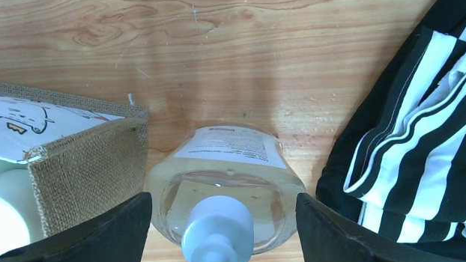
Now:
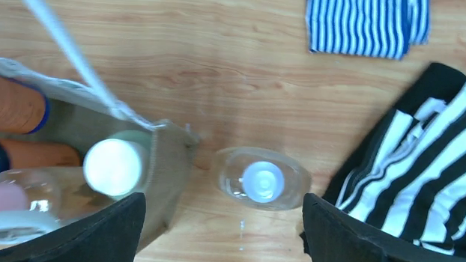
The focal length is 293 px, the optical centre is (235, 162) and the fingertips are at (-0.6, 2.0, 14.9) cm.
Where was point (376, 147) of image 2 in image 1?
[400, 95]
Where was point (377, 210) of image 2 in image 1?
[402, 185]
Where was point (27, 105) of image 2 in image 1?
out of view
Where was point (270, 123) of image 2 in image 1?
[244, 75]
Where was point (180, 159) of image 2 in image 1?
[121, 158]
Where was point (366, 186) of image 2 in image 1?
[386, 151]
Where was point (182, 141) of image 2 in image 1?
[118, 132]
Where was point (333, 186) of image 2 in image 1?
[338, 150]
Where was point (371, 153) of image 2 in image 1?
[393, 106]
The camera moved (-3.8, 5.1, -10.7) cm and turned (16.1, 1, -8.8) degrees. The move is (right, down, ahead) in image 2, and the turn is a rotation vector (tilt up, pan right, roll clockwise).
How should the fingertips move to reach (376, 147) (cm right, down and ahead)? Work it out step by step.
Same point in image 1: (400, 95)
Lens distortion: small
With the camera's turn undone = (400, 95) rotated by (-16.1, -1, 8.8) degrees = (393, 203)
Disparity in y = 203 - 147 = 56 px
Pixels from centre = 203 - 162 = 41 px
Depth = (focal length * move down - pixels from centre * move ahead) / disparity = (293 * 5.1 - 41 * (-10.7)) / 56 = (1494.3 - (-438.7)) / 56 = 1933 / 56 = 34.5 cm
Right of the camera ~ 16.8 cm
Down from the camera ~ -1.9 cm
Offset = (right, down, depth) - fingertips = (16.8, -1.9, 34.5) - (-0.6, 2.0, 14.9) = (17.4, -3.9, 19.6) cm
Between the fingers? no
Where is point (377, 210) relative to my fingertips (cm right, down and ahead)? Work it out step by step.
Same point in image 1: (402, 185)
Lens distortion: small
With the camera's turn undone = (402, 185) rotated by (-16.1, -1, 8.8) degrees = (396, 299)
Disparity in y = 299 - 210 = 89 px
Pixels from centre = 299 - 162 = 137 px
Depth = (focal length * move down - pixels from centre * move ahead) / disparity = (293 * 5.1 - 137 * (-10.7)) / 89 = (1494.3 - (-1465.9)) / 89 = 2960.2 / 89 = 33.3 cm
Right of the camera ~ 16.3 cm
Down from the camera ~ 5.5 cm
Offset = (right, down, depth) - fingertips = (16.3, 5.5, 33.3) - (-0.6, 2.0, 14.9) = (16.9, 3.5, 18.4) cm
Between the fingers? no
